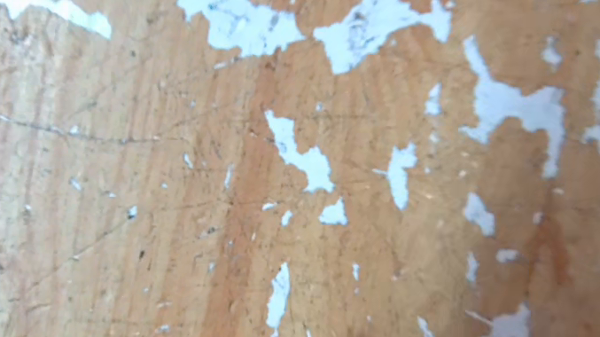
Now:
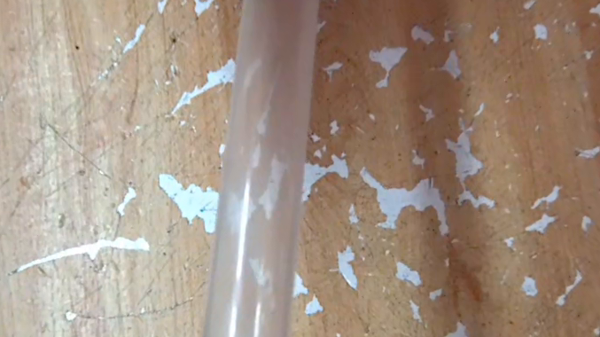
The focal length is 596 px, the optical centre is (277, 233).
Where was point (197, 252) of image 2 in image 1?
[184, 70]
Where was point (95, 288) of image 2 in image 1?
[4, 67]
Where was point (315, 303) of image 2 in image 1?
[337, 210]
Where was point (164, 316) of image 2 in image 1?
[106, 150]
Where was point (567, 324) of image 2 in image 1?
out of view
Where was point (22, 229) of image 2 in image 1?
out of view
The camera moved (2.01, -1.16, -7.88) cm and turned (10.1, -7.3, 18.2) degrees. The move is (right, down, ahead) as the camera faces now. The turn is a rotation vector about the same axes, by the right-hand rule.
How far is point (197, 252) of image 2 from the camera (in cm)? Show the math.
In image 1: (184, 70)
Lens distortion: small, but non-square pixels can throw off triangulation
Estimated depth: about 22.2 cm
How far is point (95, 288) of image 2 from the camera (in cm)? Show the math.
In image 1: (4, 67)
Lens distortion: small, but non-square pixels can throw off triangulation
Estimated depth: about 22.3 cm
